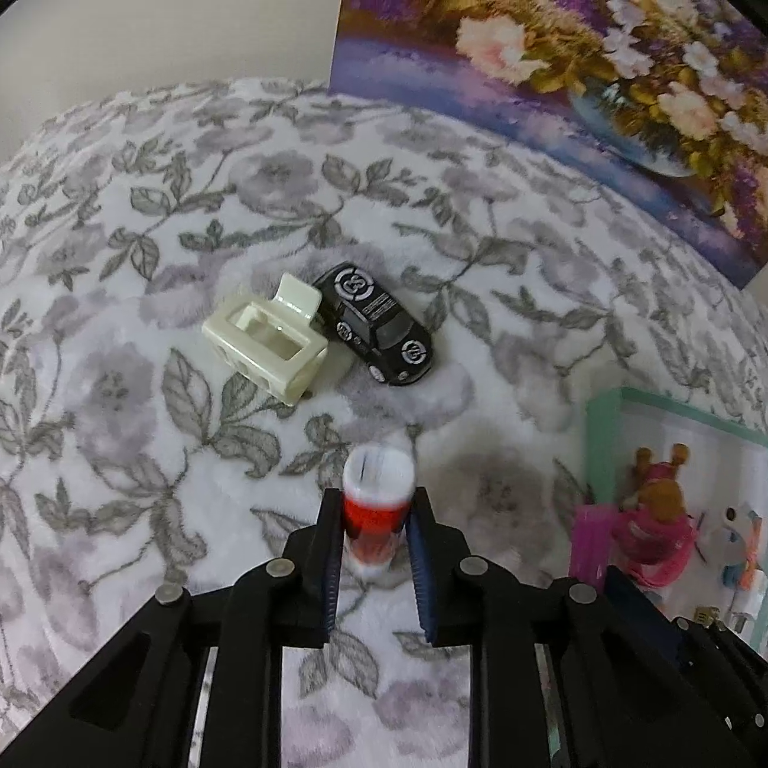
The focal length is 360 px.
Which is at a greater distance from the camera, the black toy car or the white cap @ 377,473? black toy car
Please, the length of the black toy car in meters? 0.07
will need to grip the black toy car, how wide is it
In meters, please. 0.03
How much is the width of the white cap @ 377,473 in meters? 0.02
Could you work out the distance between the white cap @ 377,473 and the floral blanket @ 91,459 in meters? 0.16
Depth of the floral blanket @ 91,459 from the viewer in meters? 0.15
